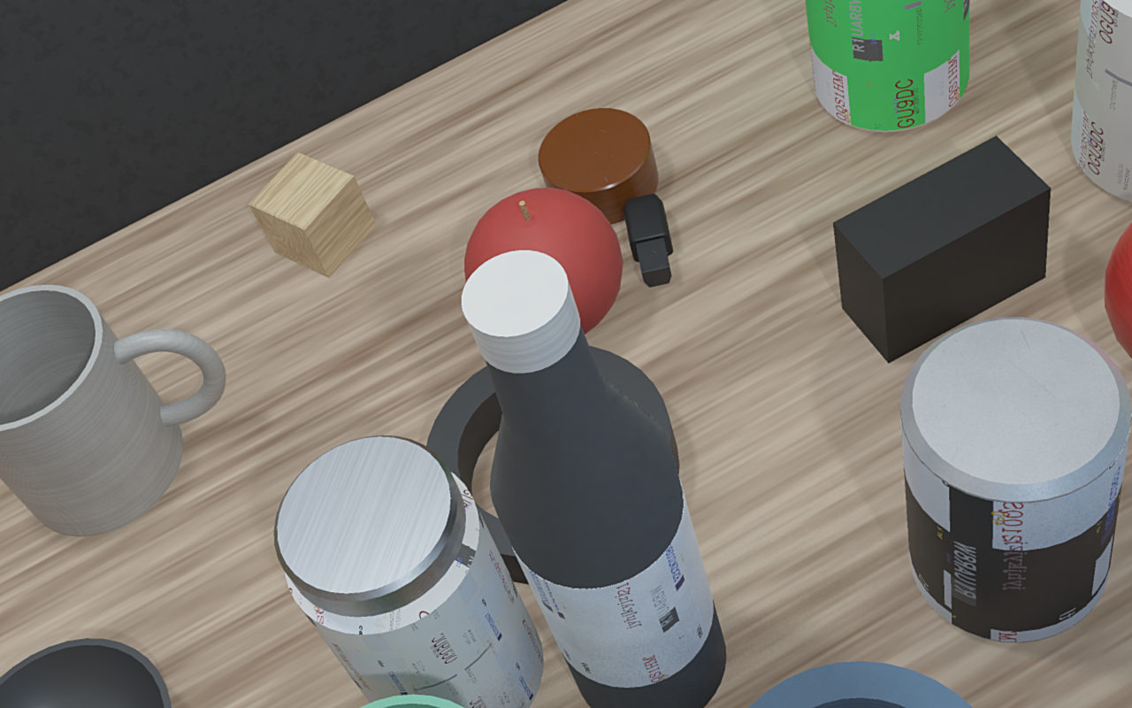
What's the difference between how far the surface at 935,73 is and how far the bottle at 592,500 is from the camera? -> Something like 0.243 m.
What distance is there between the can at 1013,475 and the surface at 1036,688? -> Close to 0.113 m.
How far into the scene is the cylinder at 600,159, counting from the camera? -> Estimated at 0.739 m.
